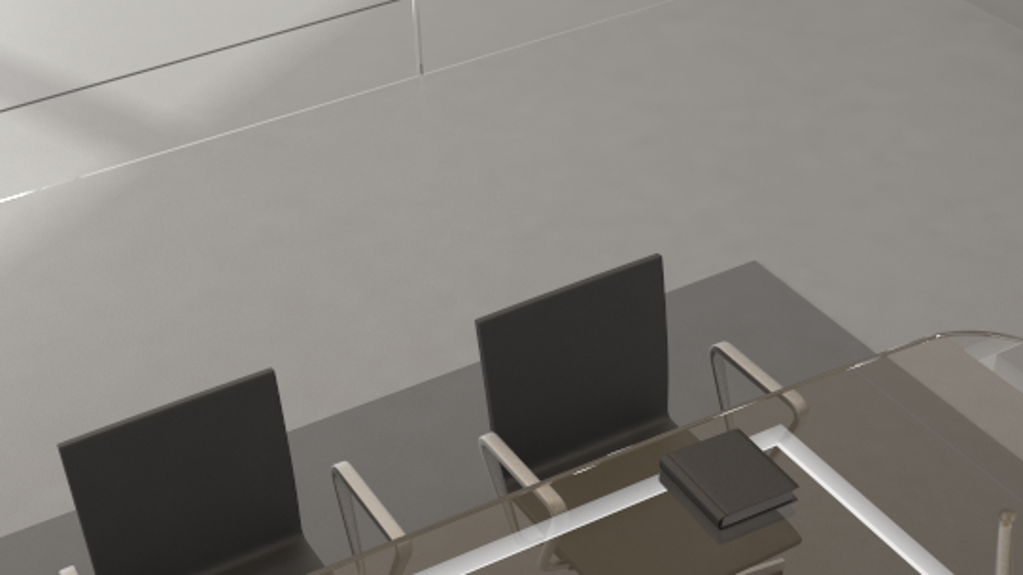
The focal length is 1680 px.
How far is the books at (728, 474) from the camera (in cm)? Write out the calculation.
Opposite edges: (685, 446), (762, 522)
Real size ~ 18.6 cm
Size in pixels = sqrt((762 - 685)**2 + (522 - 446)**2) = 108 px
Depth = focal length * real size / size in pixels = 1680 * 18.6 / 108 = 289.3 cm
